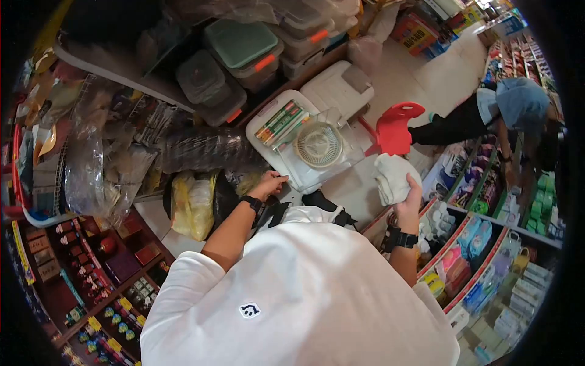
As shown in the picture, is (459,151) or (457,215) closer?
(457,215)

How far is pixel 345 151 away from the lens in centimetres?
82.2

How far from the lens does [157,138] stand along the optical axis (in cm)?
69.4

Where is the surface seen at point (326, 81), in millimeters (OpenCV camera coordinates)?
(268, -649, 1122)

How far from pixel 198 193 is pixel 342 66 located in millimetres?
1244

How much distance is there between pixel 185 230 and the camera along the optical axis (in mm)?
903

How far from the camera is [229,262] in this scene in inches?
14.48

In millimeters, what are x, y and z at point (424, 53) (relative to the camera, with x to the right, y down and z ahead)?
(1482, -1327, 1244)

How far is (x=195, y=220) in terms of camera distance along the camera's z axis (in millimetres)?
895

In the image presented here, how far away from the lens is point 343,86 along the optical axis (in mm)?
1112

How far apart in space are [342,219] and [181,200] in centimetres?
81.6

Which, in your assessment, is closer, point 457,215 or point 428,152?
point 457,215

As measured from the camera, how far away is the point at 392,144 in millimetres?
1173

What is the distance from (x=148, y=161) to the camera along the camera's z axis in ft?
2.233

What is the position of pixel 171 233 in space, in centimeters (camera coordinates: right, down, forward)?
(-111.6, 54.6, 150.8)

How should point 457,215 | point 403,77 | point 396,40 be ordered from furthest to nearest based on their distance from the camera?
point 403,77 > point 396,40 > point 457,215

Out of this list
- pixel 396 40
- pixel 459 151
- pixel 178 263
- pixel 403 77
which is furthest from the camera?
pixel 403 77

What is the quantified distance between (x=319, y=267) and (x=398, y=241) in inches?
10.05

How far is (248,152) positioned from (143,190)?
0.816 m

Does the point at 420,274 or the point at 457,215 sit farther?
the point at 457,215

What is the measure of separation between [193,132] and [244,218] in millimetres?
531

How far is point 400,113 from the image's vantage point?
3.162ft

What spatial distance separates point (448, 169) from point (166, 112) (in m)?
1.868
